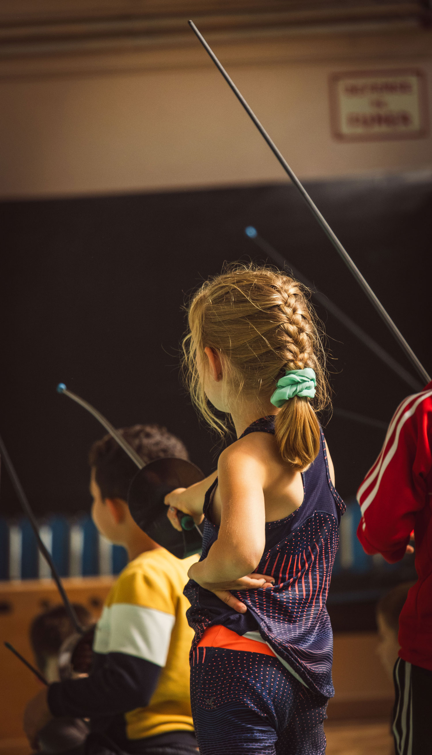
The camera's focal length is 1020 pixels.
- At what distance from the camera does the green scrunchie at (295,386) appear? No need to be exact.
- 59in
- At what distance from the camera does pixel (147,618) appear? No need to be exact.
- 73in
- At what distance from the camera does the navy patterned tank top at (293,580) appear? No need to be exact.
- 60in
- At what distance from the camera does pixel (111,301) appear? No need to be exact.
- 81in
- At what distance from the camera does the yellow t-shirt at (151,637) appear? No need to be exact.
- 72in
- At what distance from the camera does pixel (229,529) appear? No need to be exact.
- 57in
